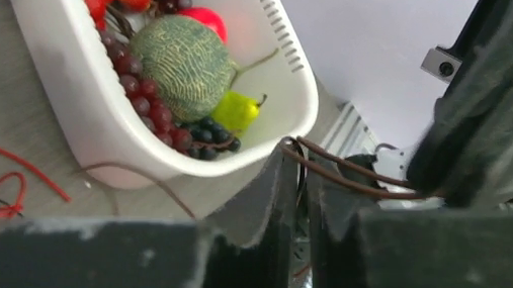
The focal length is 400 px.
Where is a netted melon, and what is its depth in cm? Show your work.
Pixel: (181, 54)
Edge pixels: (164, 17), (228, 88)
Apparent span = sqrt((228 - 164)^2 + (88 - 17)^2) = 96 px
Actual span: about 10.1 cm
Depth = focal length * actual span / apparent span = 400 * 10.1 / 96 = 42.1 cm
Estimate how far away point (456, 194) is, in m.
0.07
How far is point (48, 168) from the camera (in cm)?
37.2
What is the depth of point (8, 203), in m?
0.34
